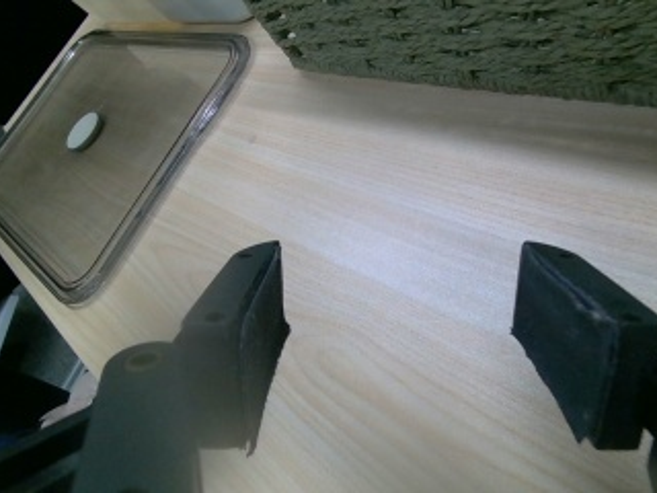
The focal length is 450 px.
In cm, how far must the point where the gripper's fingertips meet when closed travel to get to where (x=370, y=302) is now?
5.8

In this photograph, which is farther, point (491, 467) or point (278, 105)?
point (278, 105)

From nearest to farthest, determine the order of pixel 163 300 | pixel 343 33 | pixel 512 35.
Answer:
1. pixel 512 35
2. pixel 343 33
3. pixel 163 300

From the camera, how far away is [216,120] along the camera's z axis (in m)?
0.282

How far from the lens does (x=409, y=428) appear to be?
14.1 centimetres

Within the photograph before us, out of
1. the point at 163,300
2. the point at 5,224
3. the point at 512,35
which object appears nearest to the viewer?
the point at 512,35

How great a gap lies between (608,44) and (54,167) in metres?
0.401

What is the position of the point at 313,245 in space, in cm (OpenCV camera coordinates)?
(-0.6, 0.0, 19.5)

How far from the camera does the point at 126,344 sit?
0.236 metres

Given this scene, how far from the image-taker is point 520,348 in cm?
13.2

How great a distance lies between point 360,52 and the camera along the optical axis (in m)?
0.205

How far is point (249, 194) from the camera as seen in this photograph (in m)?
0.234

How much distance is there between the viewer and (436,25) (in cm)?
16.2

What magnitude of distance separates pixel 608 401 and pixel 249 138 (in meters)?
0.225

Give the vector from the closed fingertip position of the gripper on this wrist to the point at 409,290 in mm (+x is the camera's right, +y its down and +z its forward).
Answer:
(13, 10, 49)

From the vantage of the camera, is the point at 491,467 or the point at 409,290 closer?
the point at 491,467

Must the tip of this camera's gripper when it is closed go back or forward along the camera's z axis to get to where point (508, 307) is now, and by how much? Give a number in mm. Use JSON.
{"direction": "forward", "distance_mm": 28}

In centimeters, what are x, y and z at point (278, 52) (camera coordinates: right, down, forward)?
(-3.0, -11.9, 27.6)

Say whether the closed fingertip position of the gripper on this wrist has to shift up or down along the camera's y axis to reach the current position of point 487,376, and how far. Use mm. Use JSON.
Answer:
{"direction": "down", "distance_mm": 34}

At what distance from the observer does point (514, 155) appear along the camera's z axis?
0.160 m

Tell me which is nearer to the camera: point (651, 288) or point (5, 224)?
point (651, 288)

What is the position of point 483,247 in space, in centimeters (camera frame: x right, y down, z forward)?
(5.4, 0.0, 15.2)

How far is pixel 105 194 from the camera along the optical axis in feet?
1.033

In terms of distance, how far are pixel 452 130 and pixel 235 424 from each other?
146 millimetres

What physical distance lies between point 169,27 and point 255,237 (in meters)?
0.260

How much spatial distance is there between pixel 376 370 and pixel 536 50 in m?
0.123

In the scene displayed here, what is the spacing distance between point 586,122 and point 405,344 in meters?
0.100
